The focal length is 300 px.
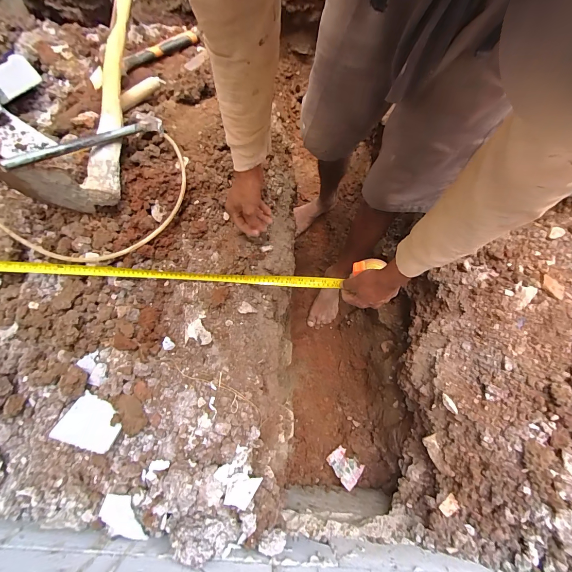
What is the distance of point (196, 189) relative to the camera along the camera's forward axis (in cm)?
72.8

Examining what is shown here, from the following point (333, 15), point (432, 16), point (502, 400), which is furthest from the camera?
point (502, 400)

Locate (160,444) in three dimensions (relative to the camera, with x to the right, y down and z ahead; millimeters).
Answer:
(-227, 287, 554)

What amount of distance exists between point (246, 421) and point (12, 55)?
1.07 metres

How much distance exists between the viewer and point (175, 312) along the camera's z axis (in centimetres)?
66.1

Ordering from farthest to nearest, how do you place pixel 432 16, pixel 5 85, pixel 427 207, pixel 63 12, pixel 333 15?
1. pixel 63 12
2. pixel 5 85
3. pixel 427 207
4. pixel 333 15
5. pixel 432 16

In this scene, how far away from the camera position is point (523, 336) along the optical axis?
0.60 meters

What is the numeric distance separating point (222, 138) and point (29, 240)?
1.639ft

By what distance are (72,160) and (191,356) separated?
0.54 metres

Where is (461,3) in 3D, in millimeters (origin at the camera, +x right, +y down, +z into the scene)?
(215, -346, 368)

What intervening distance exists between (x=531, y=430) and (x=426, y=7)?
0.69 metres

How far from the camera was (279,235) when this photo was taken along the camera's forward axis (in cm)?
73.0

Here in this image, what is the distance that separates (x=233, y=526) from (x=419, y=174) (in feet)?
2.30

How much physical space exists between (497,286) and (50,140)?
1.07m

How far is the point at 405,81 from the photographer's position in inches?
17.93

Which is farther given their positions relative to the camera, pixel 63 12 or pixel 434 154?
pixel 63 12

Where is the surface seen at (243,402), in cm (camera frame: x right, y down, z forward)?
(-8.1, 22.5, 58.6)

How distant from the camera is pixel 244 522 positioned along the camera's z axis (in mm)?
509

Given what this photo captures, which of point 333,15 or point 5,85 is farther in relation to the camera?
point 5,85

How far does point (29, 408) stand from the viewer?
24.41 inches

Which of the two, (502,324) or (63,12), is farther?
(63,12)

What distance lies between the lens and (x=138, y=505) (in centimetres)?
51.6

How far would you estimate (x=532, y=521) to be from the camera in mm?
513
